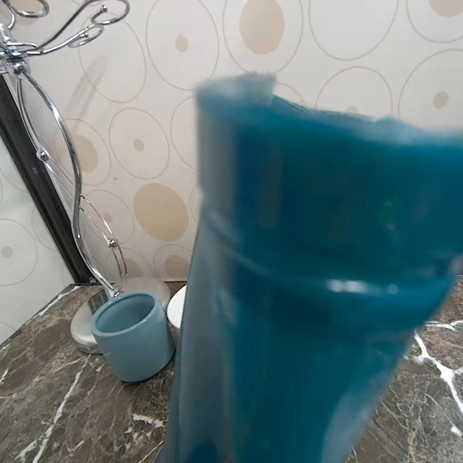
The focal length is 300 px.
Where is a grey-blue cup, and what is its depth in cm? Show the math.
Location: (148, 342)
Endpoints: (116, 297), (153, 375)
Size in the image = √((153 - 116)² + (375 - 297)²) = 86 px
Real size ≈ 10.0 cm
Depth = focal length · real size / size in the image = 300 · 10.0 / 86 = 34.9 cm
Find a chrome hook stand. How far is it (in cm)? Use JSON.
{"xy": [3, 57], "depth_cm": 29.9}
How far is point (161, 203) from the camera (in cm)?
53.8
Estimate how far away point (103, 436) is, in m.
0.300
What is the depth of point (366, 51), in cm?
38.1
